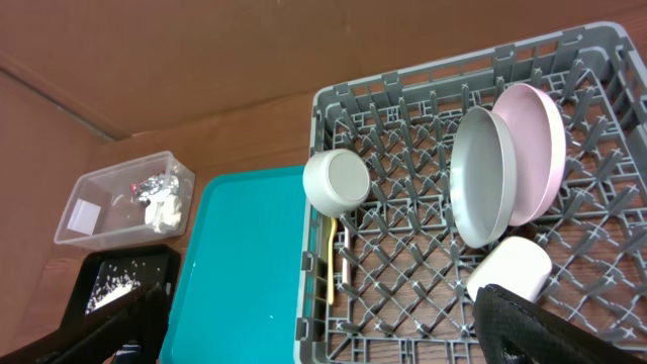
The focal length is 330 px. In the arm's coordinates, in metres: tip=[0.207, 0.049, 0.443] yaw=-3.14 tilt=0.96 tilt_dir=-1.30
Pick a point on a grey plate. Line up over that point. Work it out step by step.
Grey plate: at (483, 160)
Where the gripper would land: (433, 342)
Offset right in the image: about 0.104 m
Offset up in the image: about 0.222 m
Image right, in the arm's axes = (cos(yaw), sin(yaw)) = (cos(-3.14), sin(-3.14)) = (-1.000, -0.002)
Image up, in the arm's axes = (-sin(yaw), cos(yaw)) = (0.002, -1.000)
Move = offset right * image right + offset up * image up = 0.104 * (-1.000, -0.002) + 0.222 * (0.002, -1.000) = (-0.104, -0.222) m
Target = tip + move = (0.207, 0.049) + (-0.104, -0.222) = (0.103, -0.173) m
Length of the move = sqrt((-0.104)^2 + (-0.222)^2) = 0.245 m
Lined up before moving (within 0.02 m)? 0.245 >= 0.02, so no
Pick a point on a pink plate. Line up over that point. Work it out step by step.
Pink plate: at (524, 106)
Where the gripper would land: (433, 342)
Offset right in the image: about 0.161 m
Offset up in the image: about 0.272 m
Image right, in the arm's axes = (cos(yaw), sin(yaw)) = (cos(-3.14), sin(-3.14)) = (-1.000, -0.002)
Image up, in the arm's axes = (-sin(yaw), cos(yaw)) = (0.002, -1.000)
Move = offset right * image right + offset up * image up = 0.161 * (-1.000, -0.002) + 0.272 * (0.002, -1.000) = (-0.160, -0.272) m
Target = tip + move = (0.207, 0.049) + (-0.160, -0.272) = (0.047, -0.223) m
Length of the move = sqrt((-0.160)^2 + (-0.272)^2) = 0.316 m
Lined up before moving (within 0.02 m)? 0.316 >= 0.02, so no
